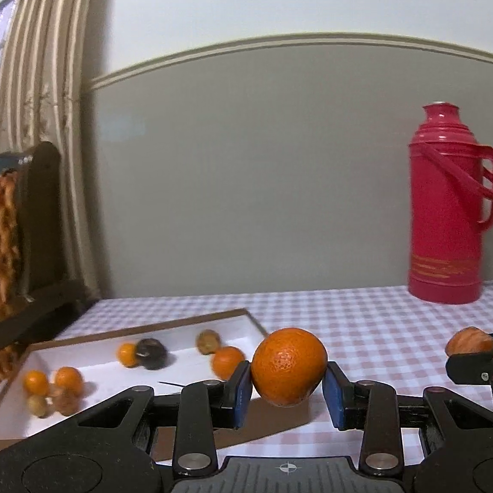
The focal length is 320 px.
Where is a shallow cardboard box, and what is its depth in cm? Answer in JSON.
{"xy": [85, 352], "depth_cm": 36.4}
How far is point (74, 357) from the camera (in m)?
0.358
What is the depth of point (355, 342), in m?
0.424
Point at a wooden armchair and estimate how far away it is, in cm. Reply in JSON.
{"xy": [28, 290], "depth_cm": 48.6}
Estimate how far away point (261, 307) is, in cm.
57.1
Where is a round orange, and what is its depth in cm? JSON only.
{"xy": [289, 362], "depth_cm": 13.3}
